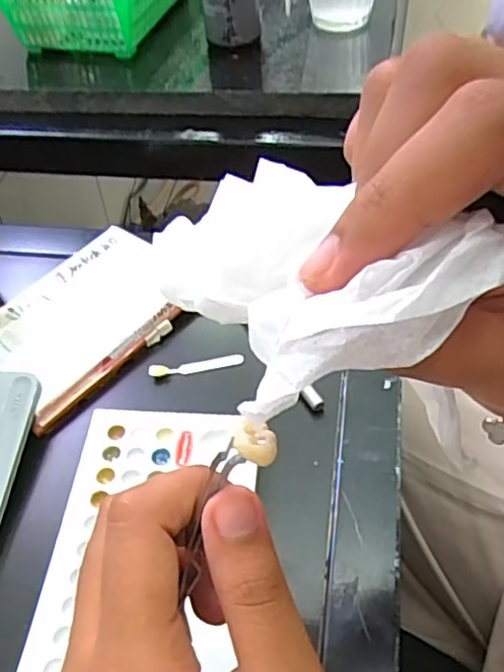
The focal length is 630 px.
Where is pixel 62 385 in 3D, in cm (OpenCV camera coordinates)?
(-10.9, 2.9, 35.6)

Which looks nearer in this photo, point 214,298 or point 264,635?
point 264,635

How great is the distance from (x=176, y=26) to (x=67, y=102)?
6.02 inches

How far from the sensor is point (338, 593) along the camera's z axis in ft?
0.90

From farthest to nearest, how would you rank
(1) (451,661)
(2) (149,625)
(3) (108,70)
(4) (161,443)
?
(3) (108,70) → (1) (451,661) → (4) (161,443) → (2) (149,625)

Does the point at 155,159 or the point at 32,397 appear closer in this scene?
the point at 32,397

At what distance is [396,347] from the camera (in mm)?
116

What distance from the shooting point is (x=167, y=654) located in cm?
13.9

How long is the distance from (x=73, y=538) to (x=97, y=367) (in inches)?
4.24

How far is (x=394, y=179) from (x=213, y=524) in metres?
0.09

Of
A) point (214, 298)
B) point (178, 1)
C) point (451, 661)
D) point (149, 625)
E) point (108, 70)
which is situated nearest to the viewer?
point (149, 625)

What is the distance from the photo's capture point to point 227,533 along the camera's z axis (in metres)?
0.15

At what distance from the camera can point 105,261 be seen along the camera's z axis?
1.401 ft

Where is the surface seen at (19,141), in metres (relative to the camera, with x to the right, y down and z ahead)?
(-0.175, -0.144, 0.481)

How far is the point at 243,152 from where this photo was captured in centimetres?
45.6

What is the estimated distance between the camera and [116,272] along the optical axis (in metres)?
0.42

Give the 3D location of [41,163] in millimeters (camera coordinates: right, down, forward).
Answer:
(-158, -127, 479)

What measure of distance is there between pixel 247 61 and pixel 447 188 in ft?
1.38

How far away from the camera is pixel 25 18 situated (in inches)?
19.62

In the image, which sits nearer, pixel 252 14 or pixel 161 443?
pixel 161 443

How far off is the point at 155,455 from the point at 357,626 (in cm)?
12.9

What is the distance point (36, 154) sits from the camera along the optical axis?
0.48m

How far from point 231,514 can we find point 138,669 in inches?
1.61
